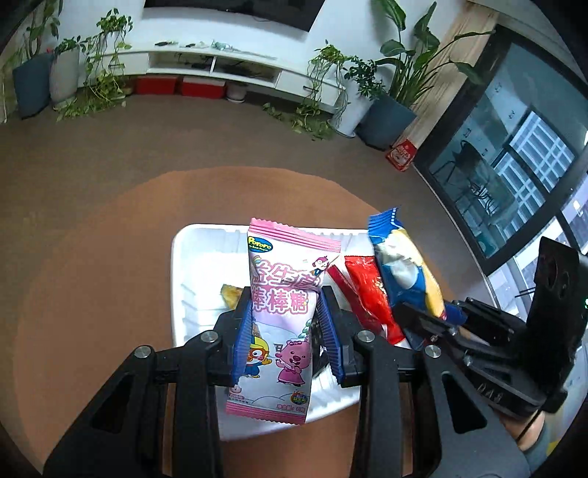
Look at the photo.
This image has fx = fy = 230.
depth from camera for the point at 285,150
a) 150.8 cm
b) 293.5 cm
a)
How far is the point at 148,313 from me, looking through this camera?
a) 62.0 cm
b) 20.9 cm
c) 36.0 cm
b)
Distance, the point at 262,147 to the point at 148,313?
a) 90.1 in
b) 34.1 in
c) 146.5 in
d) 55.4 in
d)
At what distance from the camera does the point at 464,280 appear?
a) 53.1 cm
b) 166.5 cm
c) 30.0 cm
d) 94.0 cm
b)
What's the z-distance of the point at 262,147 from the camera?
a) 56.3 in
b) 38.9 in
a)
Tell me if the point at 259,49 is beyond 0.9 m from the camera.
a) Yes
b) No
a)
